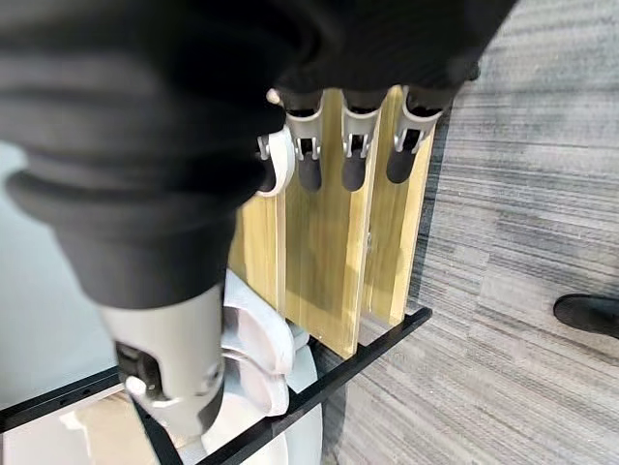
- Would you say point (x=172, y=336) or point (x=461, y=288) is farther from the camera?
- Point (x=461, y=288), I'd say.
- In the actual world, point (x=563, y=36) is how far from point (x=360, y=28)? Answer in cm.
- Just about 65.0 cm.
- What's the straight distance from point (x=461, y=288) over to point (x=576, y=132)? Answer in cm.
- Around 33.9 cm.
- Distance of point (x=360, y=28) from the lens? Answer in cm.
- The camera is 5.3 cm from point (x=360, y=28).
